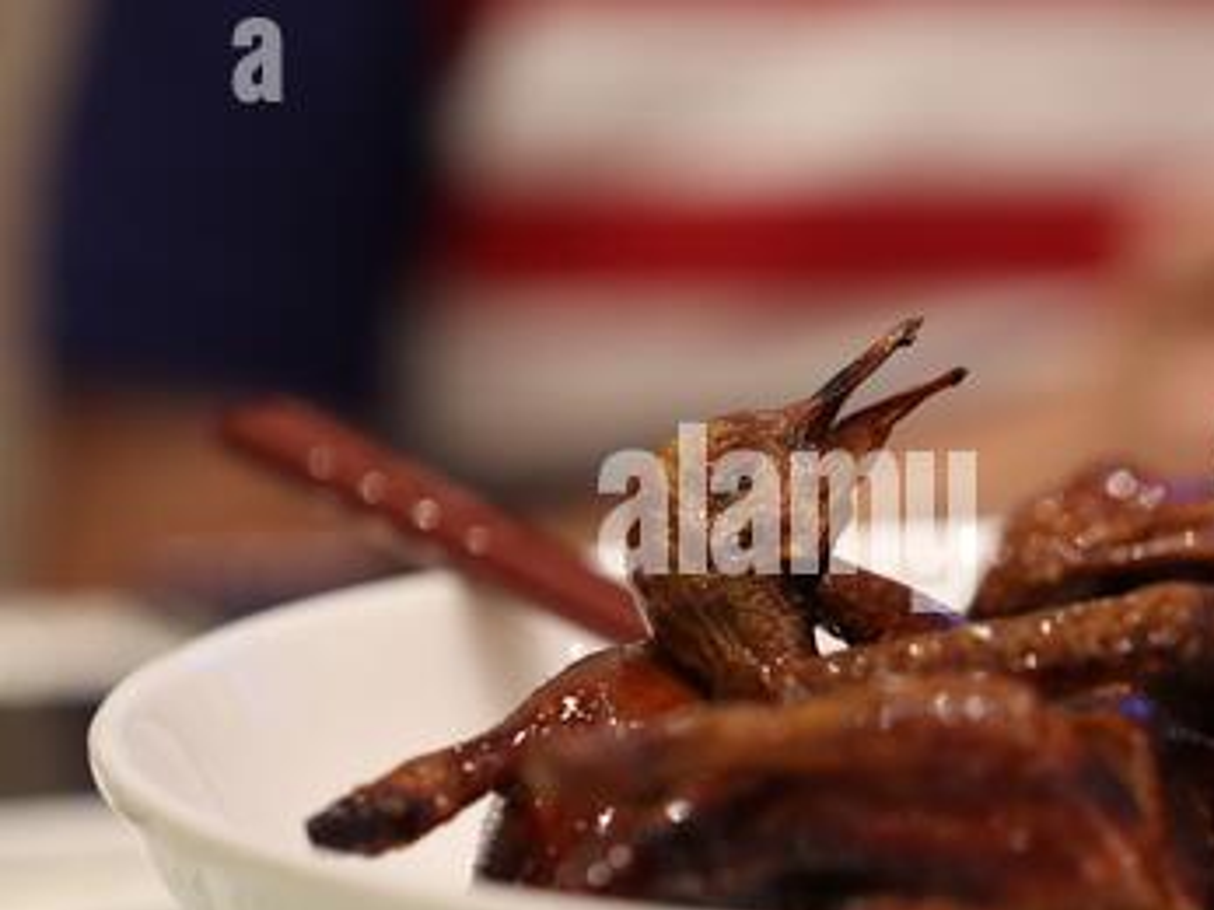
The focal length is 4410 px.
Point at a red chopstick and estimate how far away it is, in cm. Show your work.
Position in the image: (432, 512)
Edge pixels: (236, 407), (645, 628)
Span in pixels = √((645 − 236)² + (628 − 407)²) = 465 px
Real span ≈ 7.9 cm
Distance from the camera = focal length × real span / span in pixels = 4410 × 7.9 / 465 = 74.9 cm
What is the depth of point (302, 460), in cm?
75.7
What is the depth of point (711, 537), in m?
0.60
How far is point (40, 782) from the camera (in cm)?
81.4
